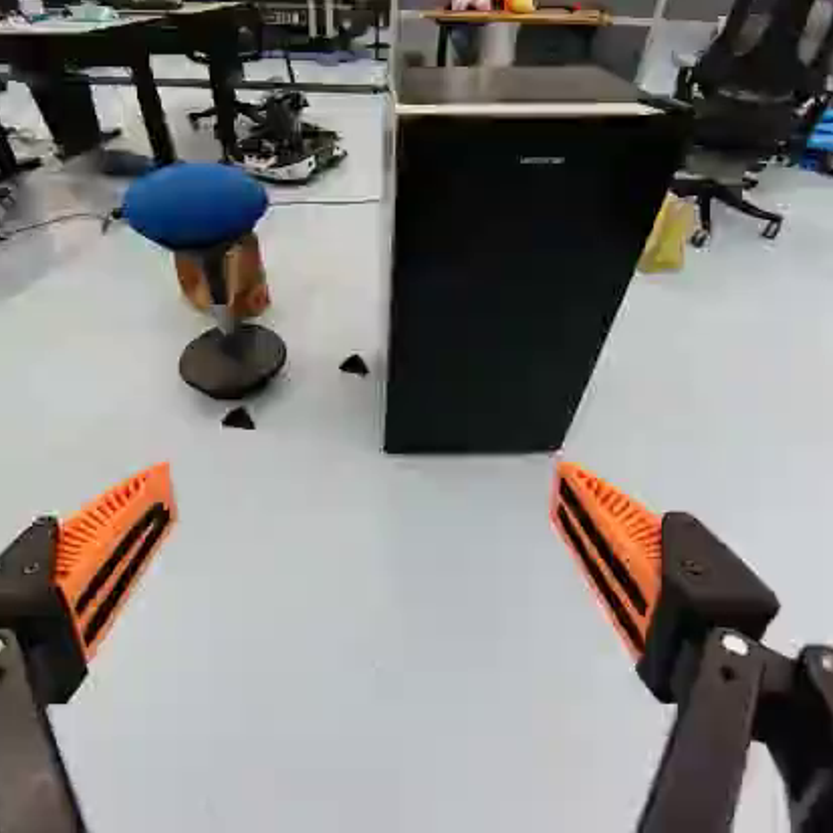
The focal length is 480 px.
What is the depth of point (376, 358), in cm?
152.1
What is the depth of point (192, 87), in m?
4.377
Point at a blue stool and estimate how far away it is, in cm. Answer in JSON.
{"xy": [192, 208], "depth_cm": 105.6}
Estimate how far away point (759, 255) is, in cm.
201.7
